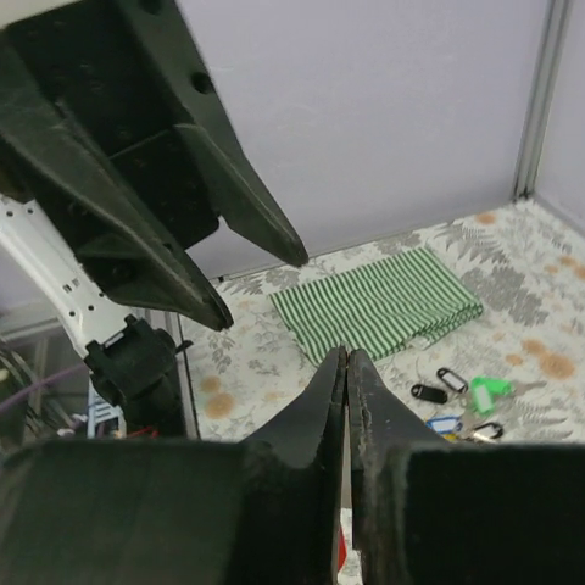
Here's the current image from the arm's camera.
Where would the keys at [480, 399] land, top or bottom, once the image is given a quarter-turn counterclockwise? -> top
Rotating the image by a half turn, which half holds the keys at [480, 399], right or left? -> left
